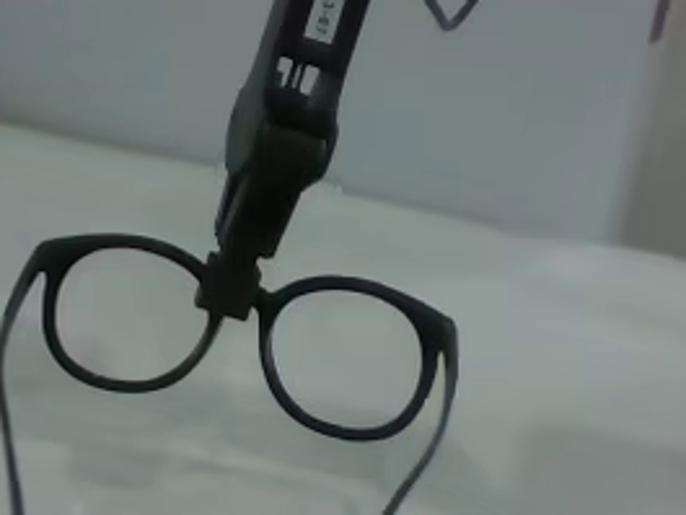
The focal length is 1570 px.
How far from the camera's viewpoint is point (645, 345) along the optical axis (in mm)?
749

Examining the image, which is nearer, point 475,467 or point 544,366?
point 475,467

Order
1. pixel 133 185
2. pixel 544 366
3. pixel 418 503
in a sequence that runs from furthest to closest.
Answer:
pixel 133 185, pixel 544 366, pixel 418 503

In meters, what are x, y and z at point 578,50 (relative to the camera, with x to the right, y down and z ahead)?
(0.125, -0.111, 0.883)

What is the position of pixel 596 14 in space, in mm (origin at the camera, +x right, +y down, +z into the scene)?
(133, -129, 876)

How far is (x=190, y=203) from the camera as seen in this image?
866mm

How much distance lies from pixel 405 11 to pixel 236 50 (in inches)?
3.97

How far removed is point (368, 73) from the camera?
91.0 cm

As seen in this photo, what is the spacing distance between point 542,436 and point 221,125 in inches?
14.93

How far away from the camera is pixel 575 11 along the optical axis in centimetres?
87.8

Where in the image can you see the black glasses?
(270, 311)

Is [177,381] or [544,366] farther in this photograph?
[544,366]

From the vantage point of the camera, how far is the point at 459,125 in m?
0.906

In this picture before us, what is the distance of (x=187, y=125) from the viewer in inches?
37.18

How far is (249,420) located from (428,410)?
7.9 centimetres

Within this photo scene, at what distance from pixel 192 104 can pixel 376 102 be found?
0.111 meters

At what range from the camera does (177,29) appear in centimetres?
93.1

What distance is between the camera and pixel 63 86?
3.147 ft
